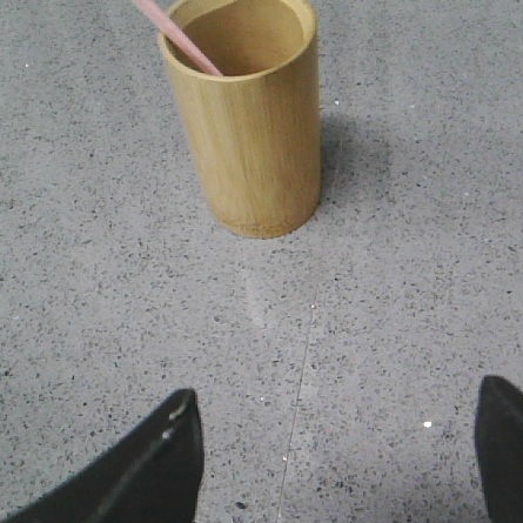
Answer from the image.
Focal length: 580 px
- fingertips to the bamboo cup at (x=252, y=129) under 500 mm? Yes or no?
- yes
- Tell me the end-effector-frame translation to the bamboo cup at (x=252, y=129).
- left 47 mm; up 33 mm; forward 208 mm
